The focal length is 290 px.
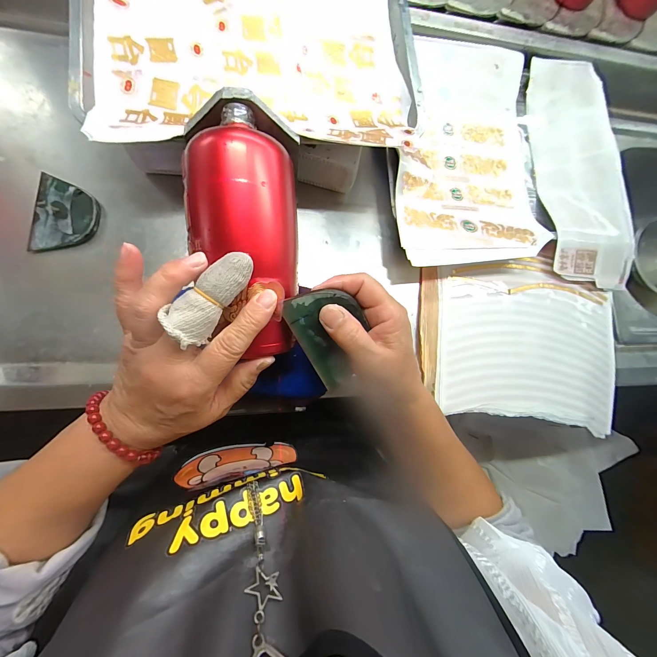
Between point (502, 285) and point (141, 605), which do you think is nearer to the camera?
point (141, 605)

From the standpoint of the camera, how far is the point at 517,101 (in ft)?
1.419

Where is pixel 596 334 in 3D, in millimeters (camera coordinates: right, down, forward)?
(367, 8, 395)

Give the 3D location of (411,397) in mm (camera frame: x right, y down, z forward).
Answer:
(70, 58, 243)

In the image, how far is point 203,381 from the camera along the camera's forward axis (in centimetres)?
18.6

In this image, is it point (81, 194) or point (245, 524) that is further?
point (81, 194)

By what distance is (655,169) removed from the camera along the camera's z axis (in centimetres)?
54.2

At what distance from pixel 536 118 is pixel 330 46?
0.323 meters

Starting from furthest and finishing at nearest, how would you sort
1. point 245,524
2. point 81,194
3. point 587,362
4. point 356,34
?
point 587,362 → point 356,34 → point 81,194 → point 245,524

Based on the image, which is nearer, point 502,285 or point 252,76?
point 252,76

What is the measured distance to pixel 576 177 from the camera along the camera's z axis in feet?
1.430

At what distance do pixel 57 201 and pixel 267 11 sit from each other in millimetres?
311

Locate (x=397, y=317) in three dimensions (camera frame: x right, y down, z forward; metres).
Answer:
(0.054, -0.009, 0.224)

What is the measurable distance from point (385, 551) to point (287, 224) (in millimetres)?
234

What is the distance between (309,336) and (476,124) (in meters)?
0.407

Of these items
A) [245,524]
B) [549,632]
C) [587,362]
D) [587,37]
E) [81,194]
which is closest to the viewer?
[549,632]

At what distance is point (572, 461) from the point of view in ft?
2.988

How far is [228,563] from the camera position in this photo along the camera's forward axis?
0.592ft

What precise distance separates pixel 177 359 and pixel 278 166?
160mm

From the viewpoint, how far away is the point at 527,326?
37.3cm

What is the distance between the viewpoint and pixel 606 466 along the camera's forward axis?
2.791 ft

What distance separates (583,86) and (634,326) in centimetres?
36.1

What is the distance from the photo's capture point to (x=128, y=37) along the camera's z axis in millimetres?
291
